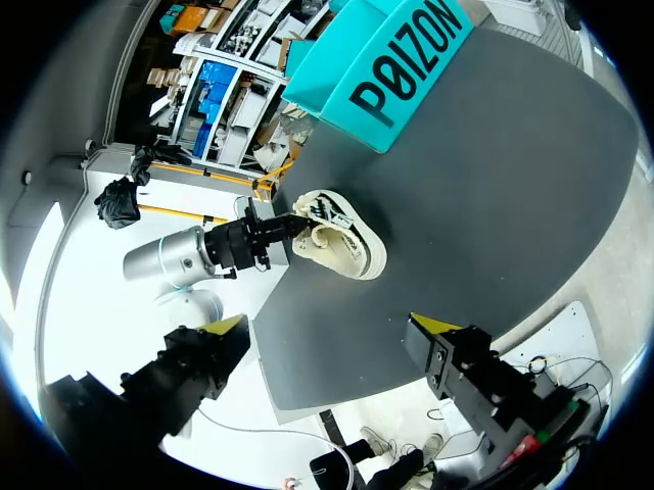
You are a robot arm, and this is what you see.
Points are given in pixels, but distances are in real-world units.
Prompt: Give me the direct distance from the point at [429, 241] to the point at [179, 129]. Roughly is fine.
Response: Around 267 cm.

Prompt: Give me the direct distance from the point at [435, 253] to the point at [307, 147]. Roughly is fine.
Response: Around 51 cm.

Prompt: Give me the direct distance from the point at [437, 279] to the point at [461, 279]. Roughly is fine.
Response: Around 4 cm.

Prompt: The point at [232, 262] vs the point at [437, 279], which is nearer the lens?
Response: The point at [437, 279].

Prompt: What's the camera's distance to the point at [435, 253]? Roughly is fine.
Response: Around 28 cm.

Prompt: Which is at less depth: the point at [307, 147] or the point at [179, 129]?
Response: The point at [307, 147].

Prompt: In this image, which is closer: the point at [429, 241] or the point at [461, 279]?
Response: The point at [461, 279].

